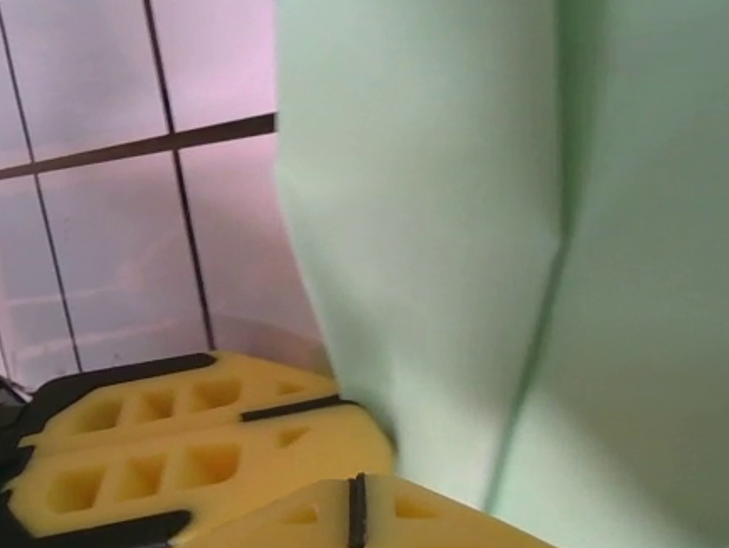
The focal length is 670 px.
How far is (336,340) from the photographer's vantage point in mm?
130

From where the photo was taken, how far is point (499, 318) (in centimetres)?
10.5

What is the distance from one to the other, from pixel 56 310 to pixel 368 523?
8.39 inches

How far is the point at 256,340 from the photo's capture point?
15.9cm

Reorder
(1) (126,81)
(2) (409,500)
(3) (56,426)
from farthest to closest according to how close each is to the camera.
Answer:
1. (1) (126,81)
2. (3) (56,426)
3. (2) (409,500)

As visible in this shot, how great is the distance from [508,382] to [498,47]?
5.1 centimetres

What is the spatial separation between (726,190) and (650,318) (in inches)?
0.76

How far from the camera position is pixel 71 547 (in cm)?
10.0

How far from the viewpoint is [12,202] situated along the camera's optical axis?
0.845ft

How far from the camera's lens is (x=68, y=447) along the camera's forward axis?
0.403 ft

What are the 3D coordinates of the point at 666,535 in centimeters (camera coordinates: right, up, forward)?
(4.3, -3.8, 9.6)

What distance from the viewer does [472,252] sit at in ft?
0.34

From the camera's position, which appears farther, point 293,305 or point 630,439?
point 293,305

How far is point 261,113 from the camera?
13.6 centimetres

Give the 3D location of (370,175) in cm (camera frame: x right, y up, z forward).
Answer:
(0.1, 1.7, 11.6)

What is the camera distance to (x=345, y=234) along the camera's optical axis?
0.12 meters

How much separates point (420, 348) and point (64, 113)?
0.489 feet

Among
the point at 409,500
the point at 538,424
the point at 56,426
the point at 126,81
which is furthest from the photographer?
the point at 126,81

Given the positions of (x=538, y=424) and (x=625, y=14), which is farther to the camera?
(x=538, y=424)

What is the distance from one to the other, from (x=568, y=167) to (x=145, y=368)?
97 millimetres

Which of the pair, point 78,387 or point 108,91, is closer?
point 78,387

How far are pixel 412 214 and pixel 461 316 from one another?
19mm

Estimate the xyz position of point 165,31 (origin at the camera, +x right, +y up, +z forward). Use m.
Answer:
(-0.047, 0.057, 0.154)
